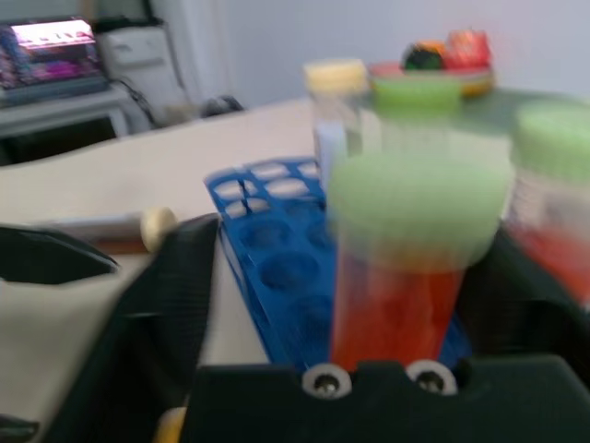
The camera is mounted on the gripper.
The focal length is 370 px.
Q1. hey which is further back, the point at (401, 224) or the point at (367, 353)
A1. The point at (367, 353).

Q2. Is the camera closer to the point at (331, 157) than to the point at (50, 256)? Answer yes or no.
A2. No.

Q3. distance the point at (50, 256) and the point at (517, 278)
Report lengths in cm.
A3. 17.3cm.

